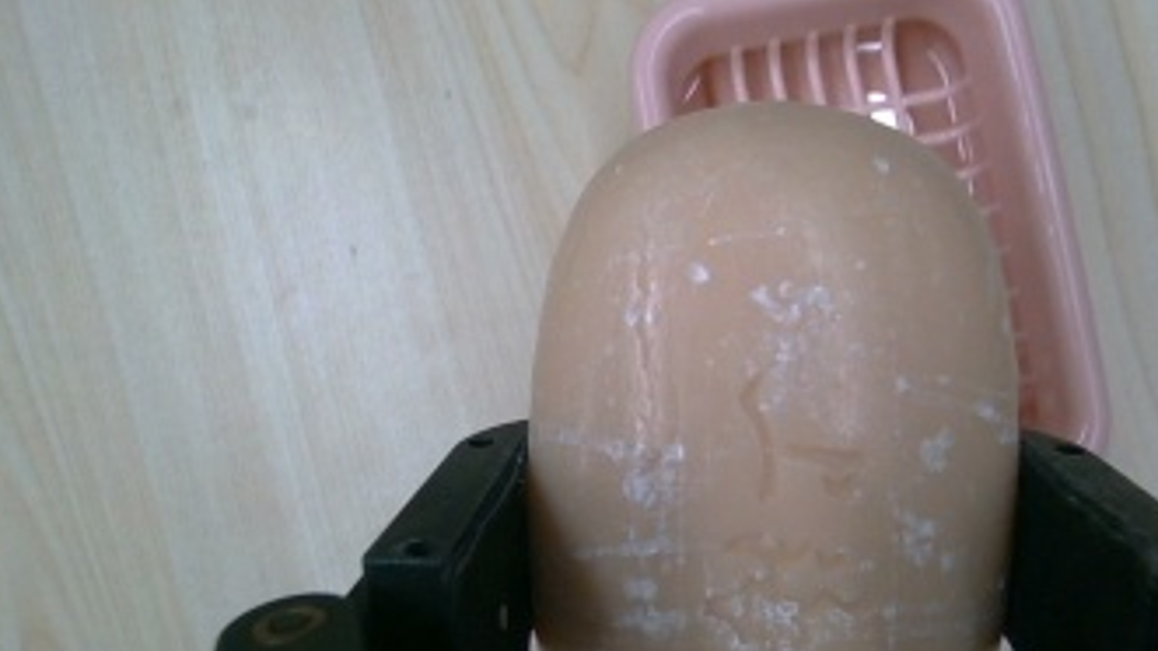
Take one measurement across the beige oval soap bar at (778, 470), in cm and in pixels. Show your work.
Real size ≈ 4.9 cm
Edge pixels: (530, 470), (1012, 470)
Size in pixels = 1012 − 530 = 482 px
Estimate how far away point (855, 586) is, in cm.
7.0
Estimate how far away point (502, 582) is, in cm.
7.5
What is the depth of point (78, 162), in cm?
19.0
